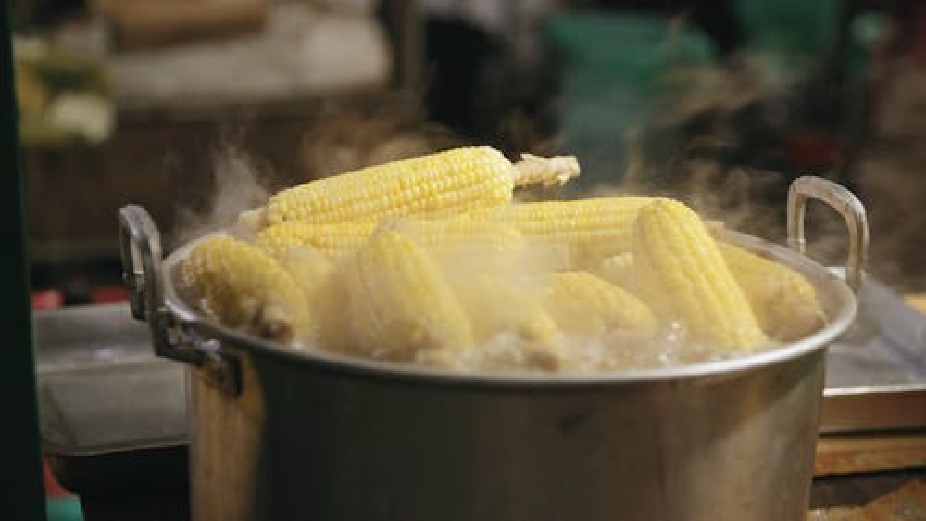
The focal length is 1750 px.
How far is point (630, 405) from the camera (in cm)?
96.5
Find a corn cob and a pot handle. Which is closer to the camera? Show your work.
Corn cob: pixel (412, 188), depth ≈ 119.7 cm
Pot handle: pixel (156, 308), depth ≈ 103.4 cm
Compare the depths: 103.4 < 119.7
Answer: pot handle
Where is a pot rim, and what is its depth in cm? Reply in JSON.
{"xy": [547, 381], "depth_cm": 94.1}
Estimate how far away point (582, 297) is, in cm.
107.2
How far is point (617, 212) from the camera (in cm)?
118.1
